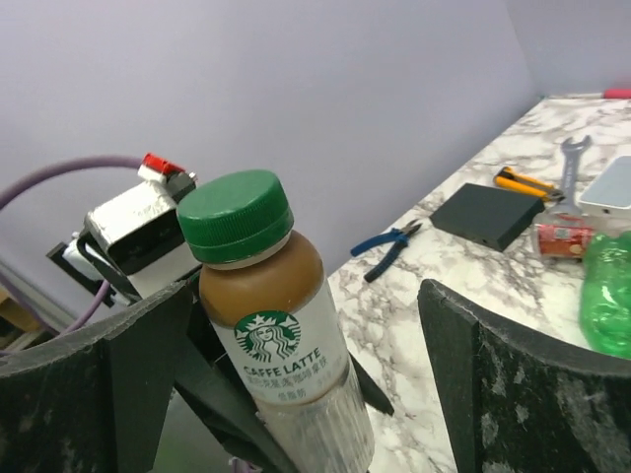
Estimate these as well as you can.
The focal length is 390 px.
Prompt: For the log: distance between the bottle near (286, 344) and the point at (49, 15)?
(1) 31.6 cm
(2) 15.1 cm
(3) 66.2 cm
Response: 3

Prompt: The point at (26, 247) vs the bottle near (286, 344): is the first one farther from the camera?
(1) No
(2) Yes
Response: 2

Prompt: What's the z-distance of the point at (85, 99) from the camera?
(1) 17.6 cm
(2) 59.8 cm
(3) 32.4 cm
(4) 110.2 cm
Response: 2

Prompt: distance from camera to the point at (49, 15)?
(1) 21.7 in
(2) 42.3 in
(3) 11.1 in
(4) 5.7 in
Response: 1

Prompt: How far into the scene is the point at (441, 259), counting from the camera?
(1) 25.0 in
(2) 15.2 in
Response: 1

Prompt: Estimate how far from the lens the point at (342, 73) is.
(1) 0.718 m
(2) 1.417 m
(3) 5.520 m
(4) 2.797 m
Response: 1

